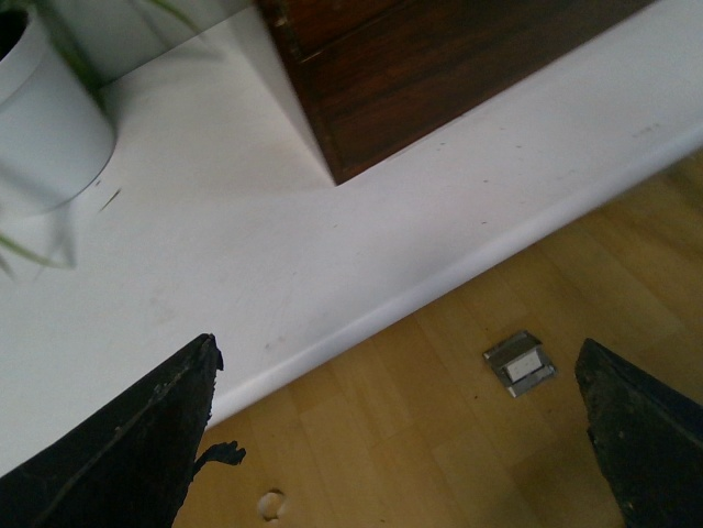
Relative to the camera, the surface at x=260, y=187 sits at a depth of 15.3 in.
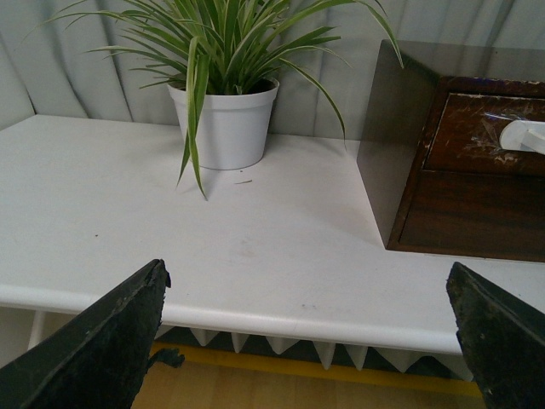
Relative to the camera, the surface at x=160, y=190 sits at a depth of 20.1 in.
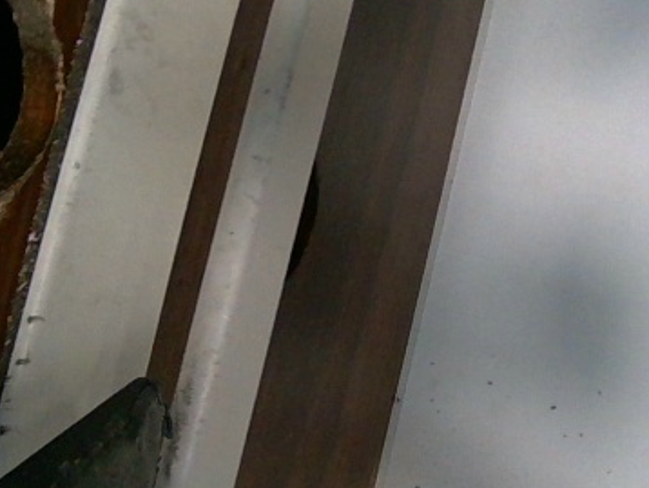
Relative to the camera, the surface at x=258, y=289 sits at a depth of 4.8 in.
